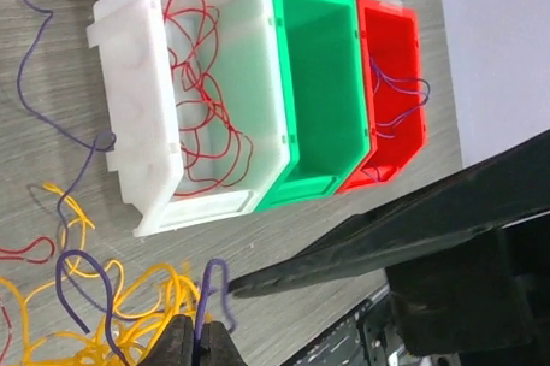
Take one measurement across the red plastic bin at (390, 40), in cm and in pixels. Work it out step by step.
Actual size ≈ 17.8 cm
Opposite edges: (379, 183), (398, 6)
Size in pixels = √((398 − 379)² + (183 − 6)²) = 178 px
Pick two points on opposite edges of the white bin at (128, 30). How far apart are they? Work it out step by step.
Actual size ≈ 13.1 cm
Opposite edges: (108, 106), (280, 84)
Size in pixels = √((280 − 108)² + (106 − 84)²) = 173 px
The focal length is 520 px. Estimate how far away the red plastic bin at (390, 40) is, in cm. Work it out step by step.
Depth = focal length × actual size / size in pixels = 520 × 17.8 / 178 = 52.0 cm
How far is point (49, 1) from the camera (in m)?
0.355
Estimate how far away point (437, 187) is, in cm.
15.4
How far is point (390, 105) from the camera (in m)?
0.574
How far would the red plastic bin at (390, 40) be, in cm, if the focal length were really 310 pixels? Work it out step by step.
Depth = focal length × actual size / size in pixels = 310 × 17.8 / 178 = 31.0 cm
